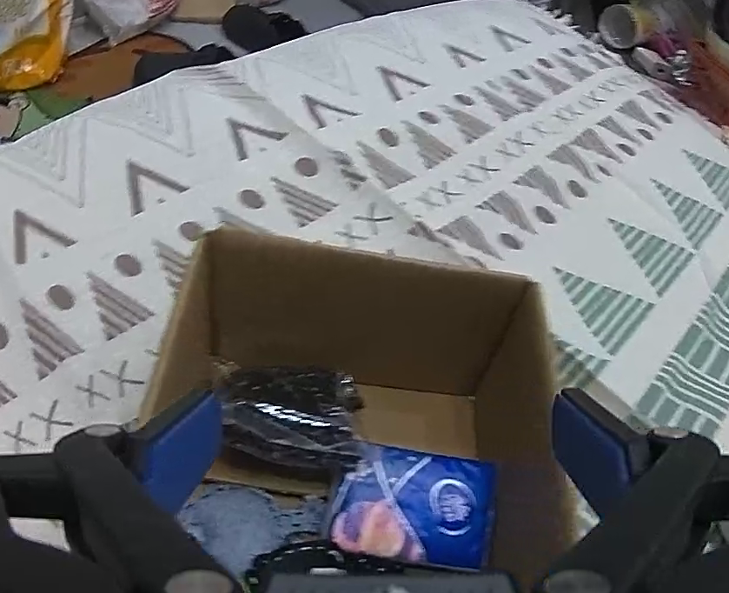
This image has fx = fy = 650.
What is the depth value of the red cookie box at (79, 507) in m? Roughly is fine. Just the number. Not visible.
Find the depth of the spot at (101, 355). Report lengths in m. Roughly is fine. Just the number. 0.32
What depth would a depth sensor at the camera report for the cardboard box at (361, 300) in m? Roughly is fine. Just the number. 0.30
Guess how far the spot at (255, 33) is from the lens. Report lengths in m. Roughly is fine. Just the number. 1.27
